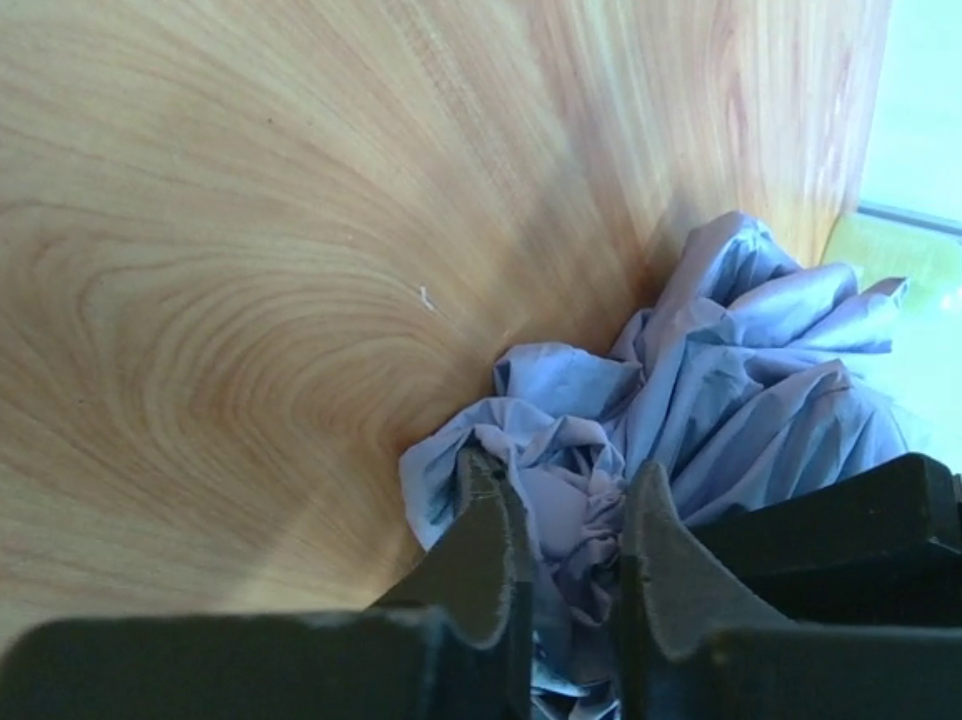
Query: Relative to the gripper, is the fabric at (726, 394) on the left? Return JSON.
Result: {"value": false}
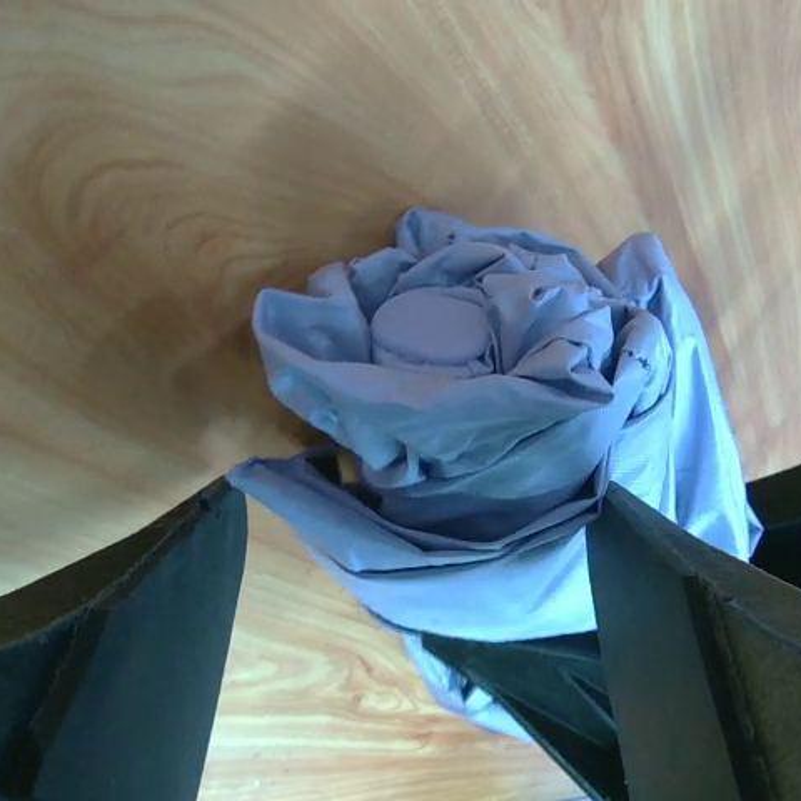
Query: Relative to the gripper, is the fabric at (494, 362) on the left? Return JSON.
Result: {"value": false}
